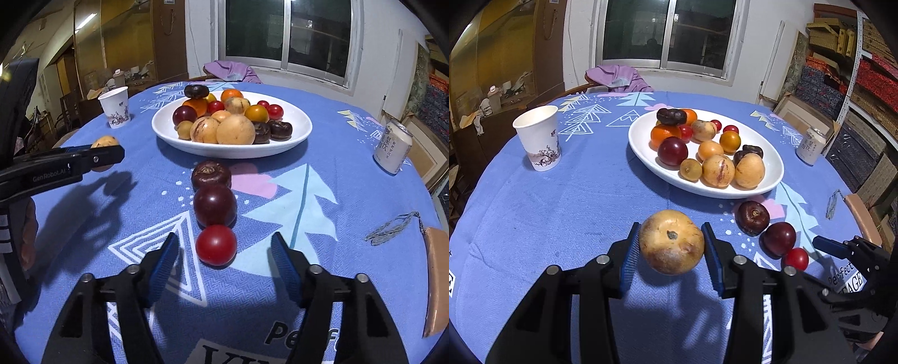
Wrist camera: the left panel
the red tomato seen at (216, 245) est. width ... 3.1cm
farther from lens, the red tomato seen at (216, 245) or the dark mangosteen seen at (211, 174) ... The dark mangosteen
